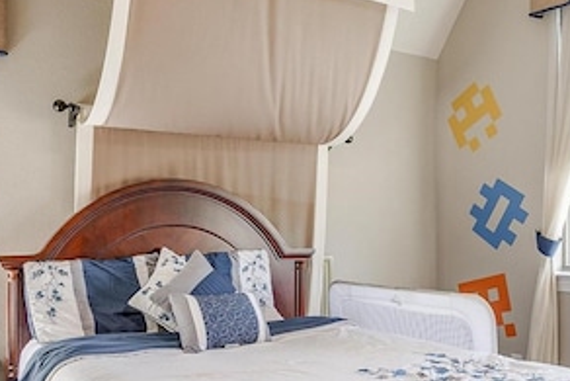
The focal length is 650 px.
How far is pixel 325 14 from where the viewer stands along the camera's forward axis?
3246 mm

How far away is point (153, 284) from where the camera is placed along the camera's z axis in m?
3.03

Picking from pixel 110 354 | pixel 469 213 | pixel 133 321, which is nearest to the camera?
pixel 110 354

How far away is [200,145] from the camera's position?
361 cm

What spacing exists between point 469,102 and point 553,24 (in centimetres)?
75

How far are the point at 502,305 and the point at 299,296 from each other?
1383 mm

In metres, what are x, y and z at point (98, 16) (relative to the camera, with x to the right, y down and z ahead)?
(-0.95, -0.89, 3.50)

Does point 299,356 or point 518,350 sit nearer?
point 299,356

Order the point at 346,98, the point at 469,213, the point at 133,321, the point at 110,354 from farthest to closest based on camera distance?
the point at 469,213
the point at 346,98
the point at 133,321
the point at 110,354

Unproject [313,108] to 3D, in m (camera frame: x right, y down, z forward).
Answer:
(0.16, -0.44, 3.62)

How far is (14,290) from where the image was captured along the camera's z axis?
299 cm

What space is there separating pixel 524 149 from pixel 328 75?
1.44 m

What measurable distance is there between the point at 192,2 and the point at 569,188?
2.33 m

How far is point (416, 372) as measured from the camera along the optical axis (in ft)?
7.38

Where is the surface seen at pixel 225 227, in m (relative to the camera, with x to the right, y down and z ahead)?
(-0.32, 0.21, 3.56)

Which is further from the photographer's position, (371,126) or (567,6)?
(371,126)

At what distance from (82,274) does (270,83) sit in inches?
51.8

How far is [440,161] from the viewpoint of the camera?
15.4 feet

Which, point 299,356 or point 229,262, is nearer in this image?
point 299,356

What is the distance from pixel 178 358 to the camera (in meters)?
2.49

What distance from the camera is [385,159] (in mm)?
4539

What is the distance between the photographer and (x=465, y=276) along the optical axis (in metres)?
4.43

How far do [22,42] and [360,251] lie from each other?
7.82 feet
